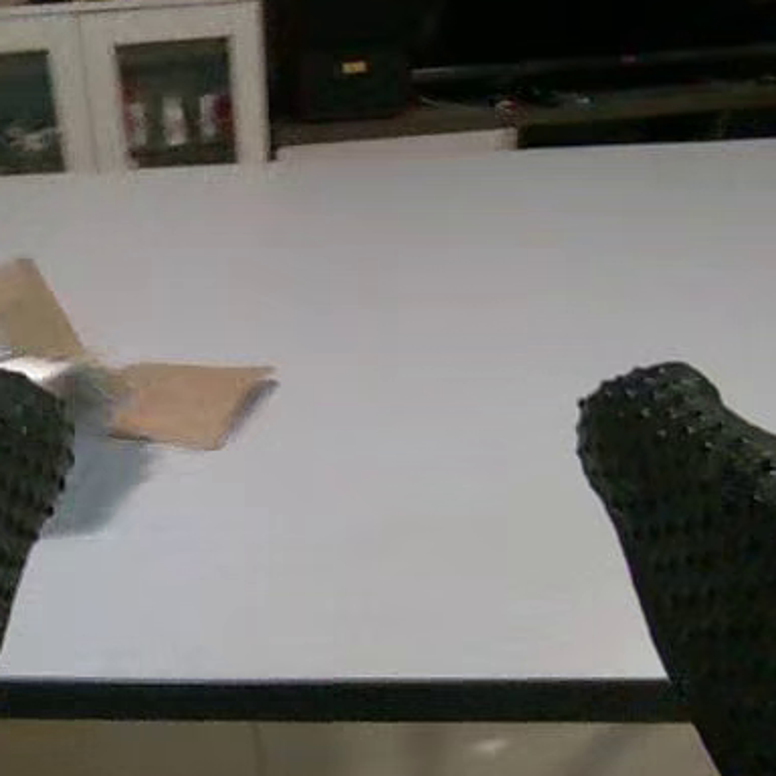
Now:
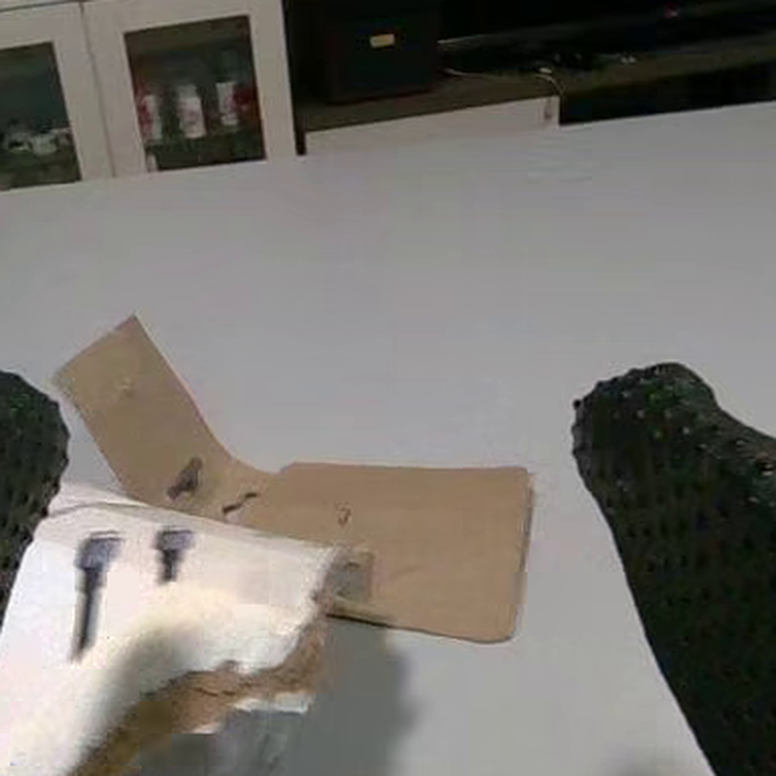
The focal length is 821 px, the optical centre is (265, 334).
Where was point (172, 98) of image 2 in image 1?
[159, 107]
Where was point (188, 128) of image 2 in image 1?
[170, 135]
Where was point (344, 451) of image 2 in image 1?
[166, 353]
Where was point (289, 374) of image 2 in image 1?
[150, 307]
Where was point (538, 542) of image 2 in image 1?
[268, 405]
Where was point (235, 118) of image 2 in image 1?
[214, 128]
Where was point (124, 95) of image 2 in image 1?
[110, 102]
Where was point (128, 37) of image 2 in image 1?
[118, 49]
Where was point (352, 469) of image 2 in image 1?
[165, 361]
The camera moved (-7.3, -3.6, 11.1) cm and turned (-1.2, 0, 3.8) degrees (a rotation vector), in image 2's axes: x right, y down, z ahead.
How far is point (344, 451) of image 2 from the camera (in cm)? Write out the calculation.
In image 1: (166, 353)
Lens distortion: small
Corrected for the turn = (166, 353) rotated by (1.2, 0, -3.8) degrees = (167, 342)
Shift in x = 167 − 344 = -177 px
Pixels from centre = 167 − 265 = -98 px
Depth = (focal length × move right − pixels from centre × move ahead) ÷ shift = (821 × (-7.3) − (-98) × 11.1) ÷ (-177) = (-5993.3 − (-1087.8)) ÷ (-177) = -4905.5 ÷ (-177) = 27.7 cm
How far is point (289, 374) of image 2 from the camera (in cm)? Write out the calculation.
In image 1: (150, 307)
Lens distortion: small
Corrected for the turn = (150, 307) rotated by (1.2, 0, -3.8) degrees = (148, 297)
Shift in x = 148 − 289 = -141 px
Pixels from centre = 148 − 265 = -117 px
Depth = (focal length × move right − pixels from centre × move ahead) ÷ shift = (821 × (-7.3) − (-117) × 11.1) ÷ (-141) = (-5993.3 − (-1298.7)) ÷ (-141) = -4694.6 ÷ (-141) = 33.3 cm
